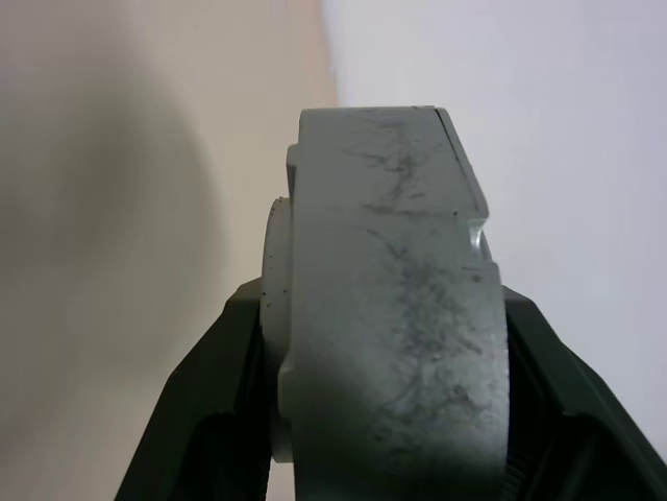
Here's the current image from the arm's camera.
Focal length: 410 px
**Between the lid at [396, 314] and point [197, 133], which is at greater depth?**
Point [197, 133].

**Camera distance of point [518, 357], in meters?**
0.064 meters.

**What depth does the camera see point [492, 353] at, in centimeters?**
5.9 centimeters.

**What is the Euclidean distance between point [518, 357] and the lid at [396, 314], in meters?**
0.022 meters.

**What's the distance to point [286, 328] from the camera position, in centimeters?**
6.7 centimeters.

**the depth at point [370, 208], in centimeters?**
6.8 centimeters.

